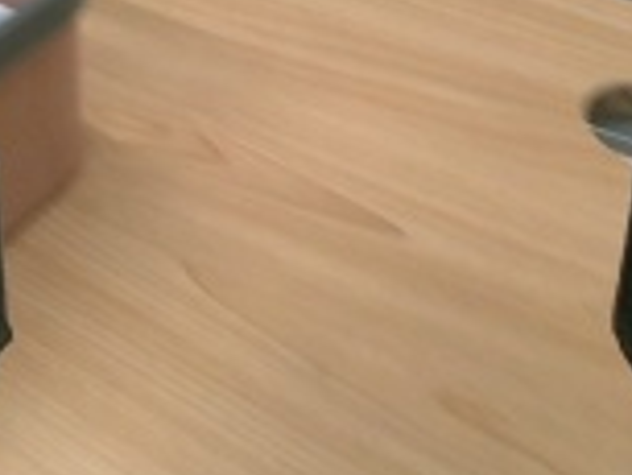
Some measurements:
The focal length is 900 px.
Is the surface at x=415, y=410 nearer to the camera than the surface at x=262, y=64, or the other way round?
surface at x=415, y=410
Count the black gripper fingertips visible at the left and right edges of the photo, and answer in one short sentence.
There are two black gripper fingertips visible.
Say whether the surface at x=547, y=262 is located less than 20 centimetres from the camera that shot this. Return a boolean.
false
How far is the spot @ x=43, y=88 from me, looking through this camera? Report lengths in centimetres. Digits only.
26.8
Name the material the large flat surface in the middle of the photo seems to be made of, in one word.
Wood
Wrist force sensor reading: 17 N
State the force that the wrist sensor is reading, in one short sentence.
The wrist force sensor reads 17 N.
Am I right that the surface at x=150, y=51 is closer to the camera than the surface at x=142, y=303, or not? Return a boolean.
false
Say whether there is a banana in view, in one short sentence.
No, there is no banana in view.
